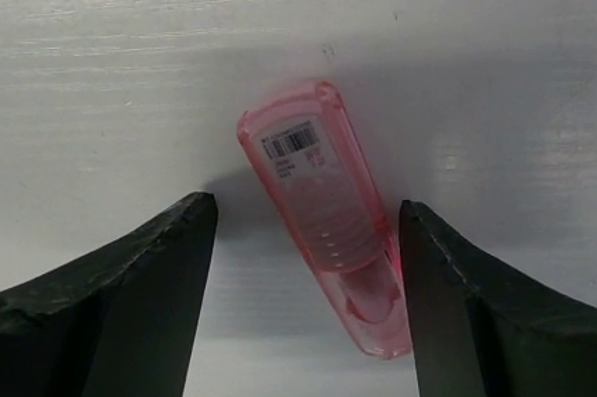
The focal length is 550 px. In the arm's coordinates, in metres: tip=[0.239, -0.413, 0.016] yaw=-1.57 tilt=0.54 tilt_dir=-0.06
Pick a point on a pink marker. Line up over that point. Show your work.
Pink marker: at (323, 214)
Spot straight below the gripper: (303, 210)
Error right in the image ~ 0.006 m
Error up in the image ~ 0.003 m
Image right, in the arm's axes = (cos(yaw), sin(yaw)) = (cos(-1.57), sin(-1.57)) = (0.001, -1.000)
Image up, in the arm's axes = (-sin(yaw), cos(yaw)) = (1.000, 0.001)
Move = error right * image right + error up * image up = 0.006 * (0.001, -1.000) + 0.003 * (1.000, 0.001) = (0.003, -0.006) m
New position = tip + move = (0.239, -0.413) + (0.003, -0.006) = (0.242, -0.419) m
Length of the move = sqrt(0.003**2 + (-0.006)**2) = 0.007 m
Lined up to begin with (within 0.02 m)? 0.007 < 0.02, so yes
